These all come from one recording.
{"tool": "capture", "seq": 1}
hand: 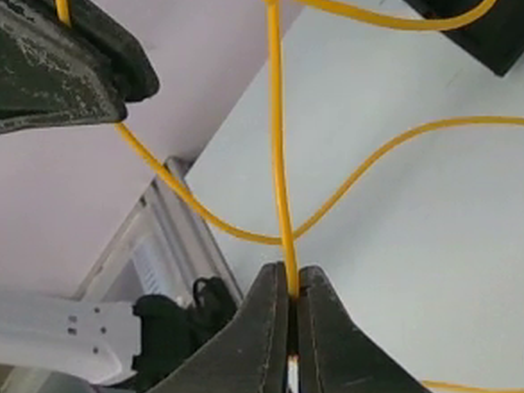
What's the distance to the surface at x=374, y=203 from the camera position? 64.6 centimeters
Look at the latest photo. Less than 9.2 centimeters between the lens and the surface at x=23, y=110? No
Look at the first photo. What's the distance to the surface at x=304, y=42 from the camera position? 78.4 centimeters
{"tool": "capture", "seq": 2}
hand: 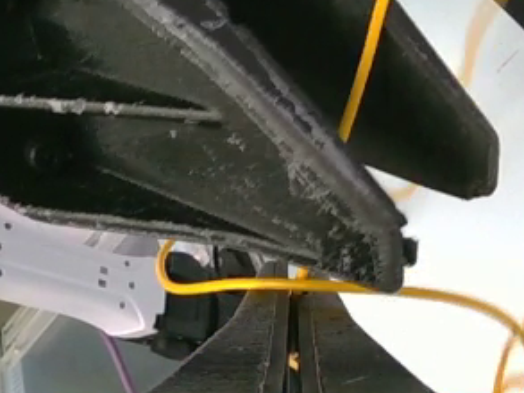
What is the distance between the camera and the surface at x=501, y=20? 60.4 centimeters
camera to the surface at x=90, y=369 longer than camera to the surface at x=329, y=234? Yes
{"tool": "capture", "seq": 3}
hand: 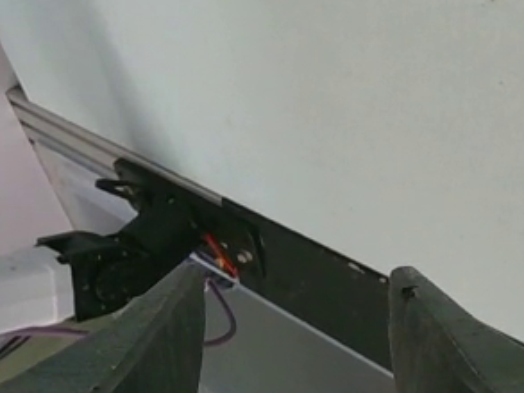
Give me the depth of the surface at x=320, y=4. 39.9 centimeters
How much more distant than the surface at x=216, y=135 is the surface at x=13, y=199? 34.7 centimeters
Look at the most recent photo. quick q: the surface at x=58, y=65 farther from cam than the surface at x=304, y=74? Yes
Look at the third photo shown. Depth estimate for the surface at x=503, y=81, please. 34.3 centimeters
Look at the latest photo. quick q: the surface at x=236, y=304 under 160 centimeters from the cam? Yes
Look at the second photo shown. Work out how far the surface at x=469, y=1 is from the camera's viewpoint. 63.7 centimeters
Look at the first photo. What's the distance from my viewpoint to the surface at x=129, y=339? 60.3 centimeters
